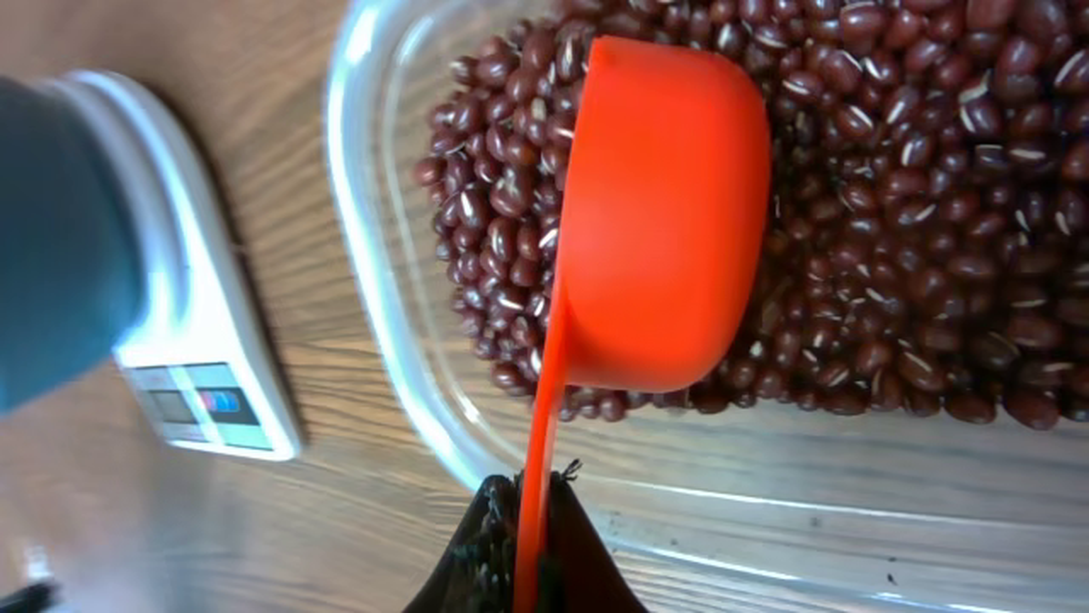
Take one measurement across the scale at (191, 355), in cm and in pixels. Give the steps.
Real size: about 21.5 cm
Edges: (90, 71), (229, 453)
Size in the image = sqrt((229 - 90)^2 + (453 - 71)^2) = 407 px
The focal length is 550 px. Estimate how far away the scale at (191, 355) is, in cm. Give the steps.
Distance from the camera = focal length * real size / size in the image = 550 * 21.5 / 407 = 29.1 cm
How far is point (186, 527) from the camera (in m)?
0.452
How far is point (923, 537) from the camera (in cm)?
14.4
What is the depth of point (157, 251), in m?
0.258
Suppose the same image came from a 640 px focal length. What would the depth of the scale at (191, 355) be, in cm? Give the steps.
Distance from the camera = focal length * real size / size in the image = 640 * 21.5 / 407 = 33.8 cm
